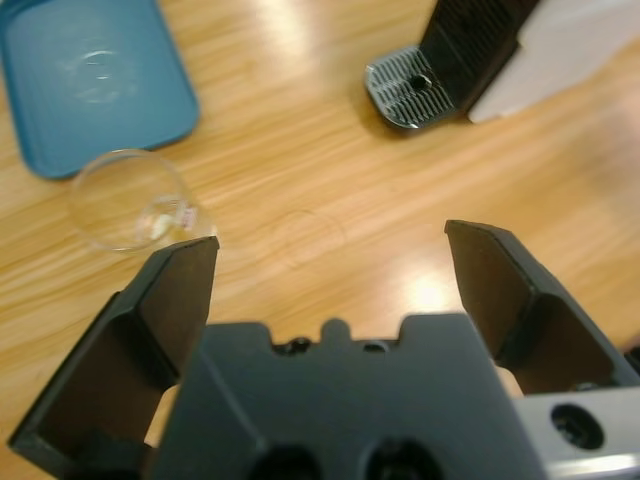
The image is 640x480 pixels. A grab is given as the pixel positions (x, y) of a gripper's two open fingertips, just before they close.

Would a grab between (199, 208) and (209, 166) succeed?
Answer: No

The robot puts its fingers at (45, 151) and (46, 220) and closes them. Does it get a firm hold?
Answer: No

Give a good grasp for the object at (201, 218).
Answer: [[161, 150], [184, 245]]

